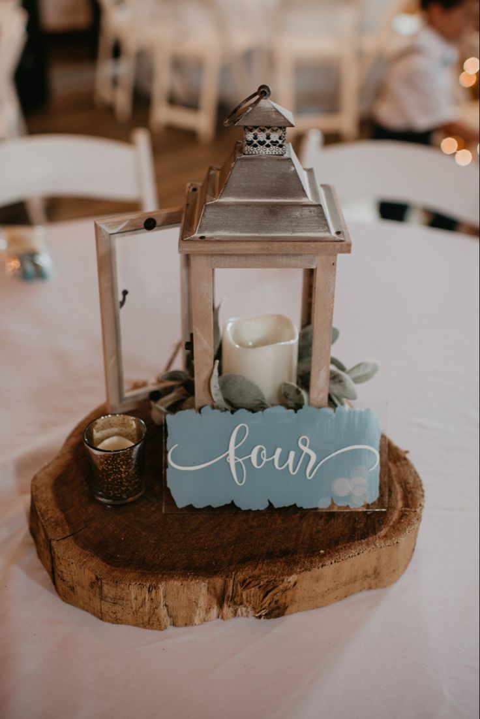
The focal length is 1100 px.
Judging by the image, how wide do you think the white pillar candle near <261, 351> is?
Around 8.0 cm, I'd say.
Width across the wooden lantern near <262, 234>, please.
Roughly 14.6 cm.
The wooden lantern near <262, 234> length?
My estimate is 28.1 cm.
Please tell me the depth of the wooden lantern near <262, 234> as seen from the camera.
96.5 cm from the camera.
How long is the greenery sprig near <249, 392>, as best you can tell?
Roughly 22.3 cm at its longest.
